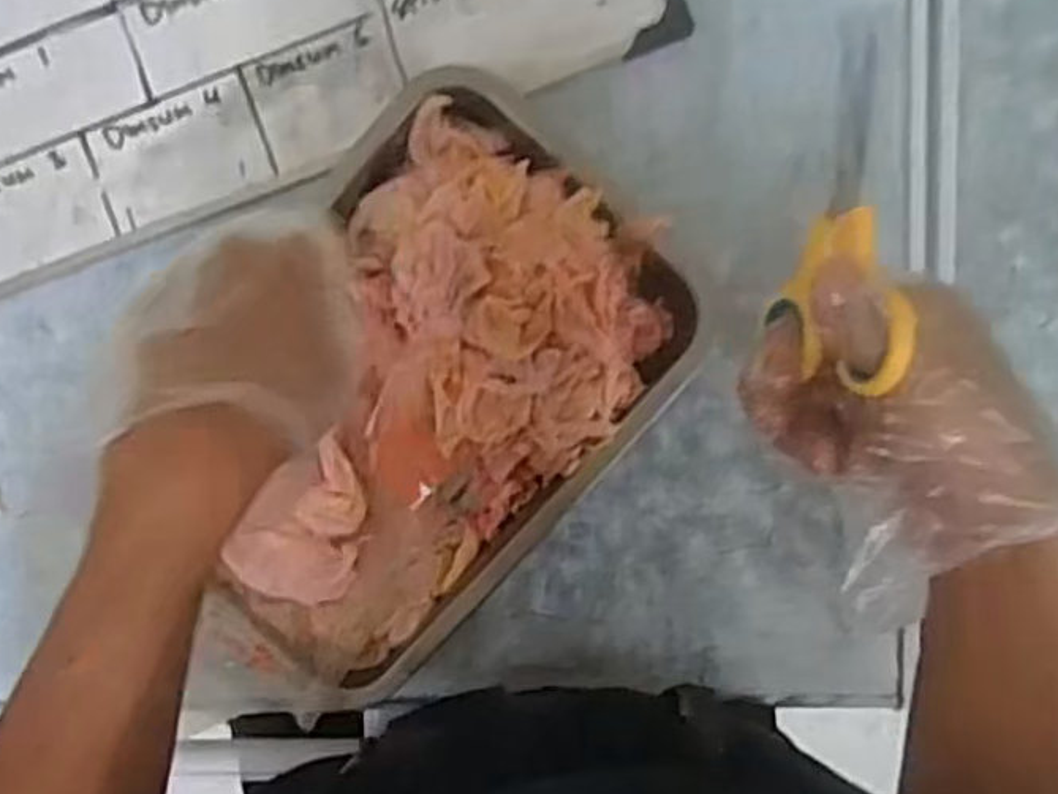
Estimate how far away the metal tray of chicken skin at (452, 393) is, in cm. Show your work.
Endpoints: (602, 190), (222, 603)
Actual span ≈ 29.8 cm
Span in the image = √((602 − 222)² + (603 − 190)²) = 561 px
Focal length ≈ 1050 px
Distance = focal length × actual span / span in the image = 1050 × 29.8 / 561 = 55.8 cm
